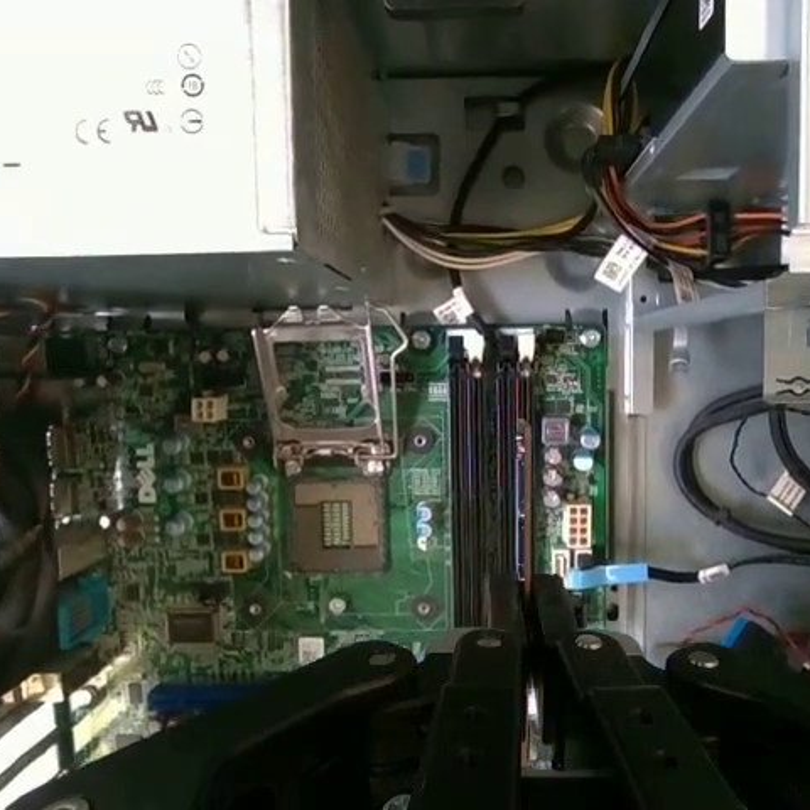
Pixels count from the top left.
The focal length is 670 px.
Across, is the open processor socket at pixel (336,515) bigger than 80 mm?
Nope
